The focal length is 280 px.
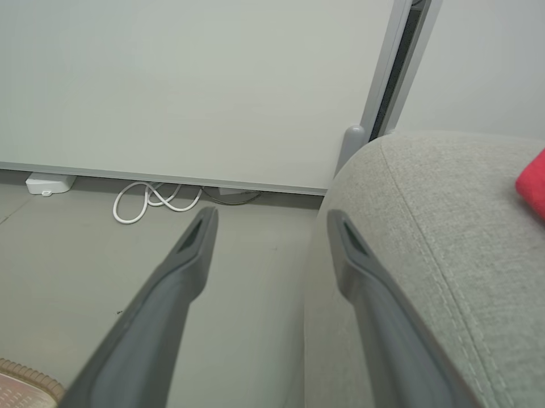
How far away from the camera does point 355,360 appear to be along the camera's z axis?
0.566 ft

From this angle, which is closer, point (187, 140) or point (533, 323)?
point (533, 323)

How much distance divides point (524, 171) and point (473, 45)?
17.20 inches

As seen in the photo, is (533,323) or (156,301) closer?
(156,301)

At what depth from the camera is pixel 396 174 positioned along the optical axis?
23.4cm

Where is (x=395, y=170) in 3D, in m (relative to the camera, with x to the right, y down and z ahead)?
(0.106, -0.029, 0.240)

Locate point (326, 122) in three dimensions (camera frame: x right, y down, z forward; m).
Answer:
(0.109, -0.166, 0.566)

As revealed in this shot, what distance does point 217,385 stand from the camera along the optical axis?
15.60 inches

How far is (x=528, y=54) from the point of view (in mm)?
467

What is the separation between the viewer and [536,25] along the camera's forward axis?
43.8cm

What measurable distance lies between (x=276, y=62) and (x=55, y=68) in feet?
1.36

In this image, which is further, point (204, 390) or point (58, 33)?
point (58, 33)

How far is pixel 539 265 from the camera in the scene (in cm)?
13.4

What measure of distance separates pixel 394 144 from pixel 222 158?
0.42 metres

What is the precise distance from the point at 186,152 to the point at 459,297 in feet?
1.90

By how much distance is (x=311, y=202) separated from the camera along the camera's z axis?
76.1cm

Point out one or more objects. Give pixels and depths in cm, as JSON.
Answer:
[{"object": "light grey fabric sofa", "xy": [453, 254], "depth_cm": 15.4}]

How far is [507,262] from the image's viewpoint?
0.14 metres
